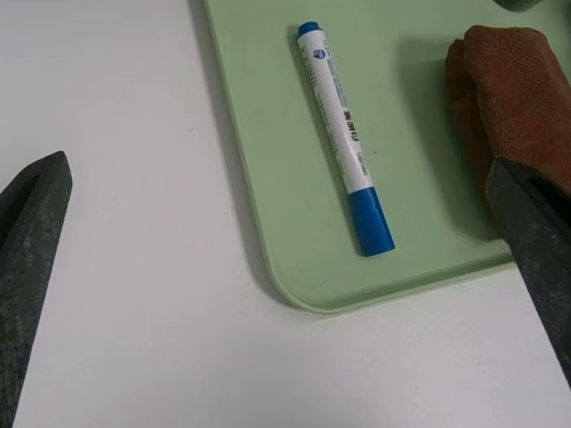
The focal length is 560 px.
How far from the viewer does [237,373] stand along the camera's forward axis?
0.980 ft

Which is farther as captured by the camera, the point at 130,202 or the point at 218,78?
the point at 218,78

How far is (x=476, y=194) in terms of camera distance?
36.9 cm

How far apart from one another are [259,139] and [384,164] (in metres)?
0.08

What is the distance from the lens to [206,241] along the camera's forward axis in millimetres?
306

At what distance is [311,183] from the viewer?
33.2cm

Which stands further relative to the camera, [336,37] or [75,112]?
[336,37]

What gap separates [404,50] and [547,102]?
0.09 metres

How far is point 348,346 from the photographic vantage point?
1.060 feet

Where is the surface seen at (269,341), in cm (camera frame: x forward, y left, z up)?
(30.8, 0.9, -6.9)

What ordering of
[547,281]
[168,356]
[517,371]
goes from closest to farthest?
[547,281]
[168,356]
[517,371]

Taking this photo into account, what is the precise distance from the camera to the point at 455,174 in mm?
367

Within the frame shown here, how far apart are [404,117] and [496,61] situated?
0.203ft

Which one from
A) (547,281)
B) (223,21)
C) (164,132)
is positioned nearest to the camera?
(547,281)

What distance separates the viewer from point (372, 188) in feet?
1.08

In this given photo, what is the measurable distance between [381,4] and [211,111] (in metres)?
0.14

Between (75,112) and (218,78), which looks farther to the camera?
(218,78)

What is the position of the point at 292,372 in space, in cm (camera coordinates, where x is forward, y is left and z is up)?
(30.9, -0.3, -8.5)

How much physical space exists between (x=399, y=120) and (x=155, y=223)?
0.549 ft

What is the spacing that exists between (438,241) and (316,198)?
0.270 feet

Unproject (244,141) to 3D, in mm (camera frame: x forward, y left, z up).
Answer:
(323, 24, 42)

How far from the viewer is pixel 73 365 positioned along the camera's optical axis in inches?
10.68

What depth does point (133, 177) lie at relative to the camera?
0.982ft
